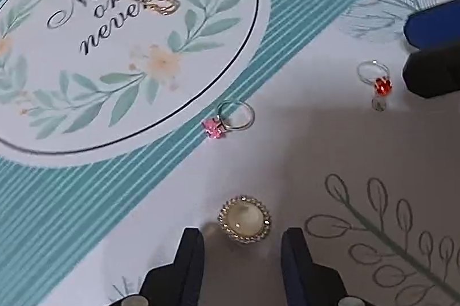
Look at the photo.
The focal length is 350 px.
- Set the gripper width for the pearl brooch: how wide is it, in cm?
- 2.0 centimetres
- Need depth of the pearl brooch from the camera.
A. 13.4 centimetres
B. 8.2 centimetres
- A. 13.4 centimetres
